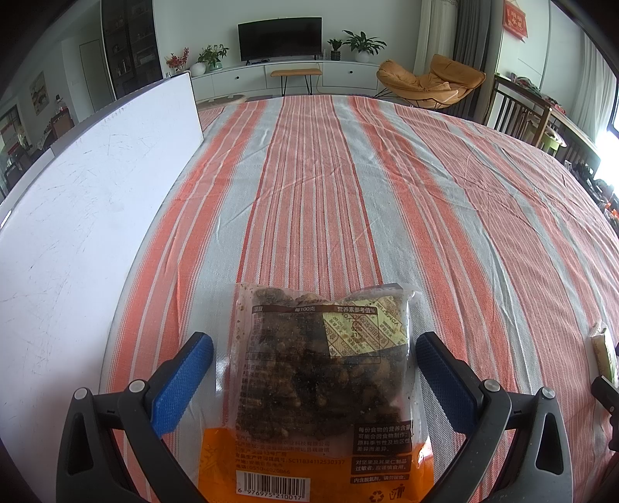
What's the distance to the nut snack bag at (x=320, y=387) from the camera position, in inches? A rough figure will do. 3 inches
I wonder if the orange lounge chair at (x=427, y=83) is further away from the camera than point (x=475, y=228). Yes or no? Yes
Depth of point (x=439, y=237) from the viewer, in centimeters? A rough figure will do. 15 centimeters
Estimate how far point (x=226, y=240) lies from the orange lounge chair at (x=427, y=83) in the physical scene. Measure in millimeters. 1940 millimeters
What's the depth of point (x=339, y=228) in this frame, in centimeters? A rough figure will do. 16 centimeters
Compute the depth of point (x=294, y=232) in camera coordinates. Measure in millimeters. 154 millimeters
